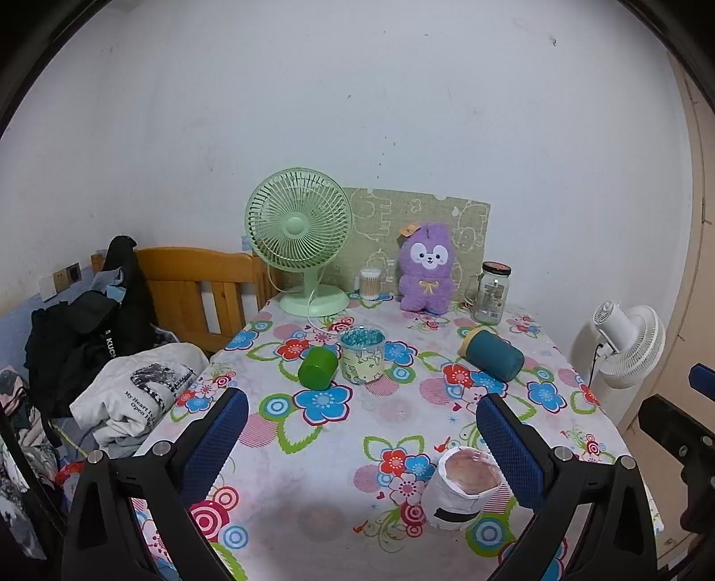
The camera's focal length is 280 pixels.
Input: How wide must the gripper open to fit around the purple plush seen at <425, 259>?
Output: 126 mm.
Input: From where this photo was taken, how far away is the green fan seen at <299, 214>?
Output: 488 mm.
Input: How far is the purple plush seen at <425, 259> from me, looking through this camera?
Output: 634 mm.
